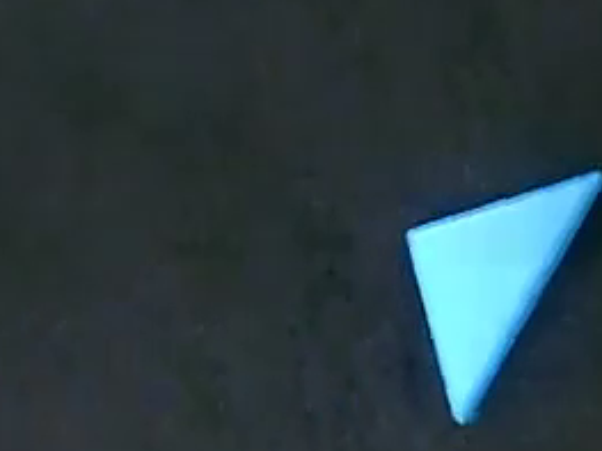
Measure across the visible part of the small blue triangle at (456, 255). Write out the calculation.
Real size ≈ 2.4 cm
Opposite edges: (410, 229), (539, 303)
Size in the image = √((539 − 410)² + (303 − 229)²) = 149 px
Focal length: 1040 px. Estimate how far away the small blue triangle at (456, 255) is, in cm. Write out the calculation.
Depth = focal length × real size / size in the image = 1040 × 2.4 / 149 = 16.8 cm
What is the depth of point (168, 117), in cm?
18.1
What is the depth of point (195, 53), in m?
0.178
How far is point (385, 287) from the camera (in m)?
0.178
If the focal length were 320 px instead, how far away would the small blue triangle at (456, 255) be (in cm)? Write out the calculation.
Depth = focal length × real size / size in the image = 320 × 2.4 / 149 = 5.2 cm
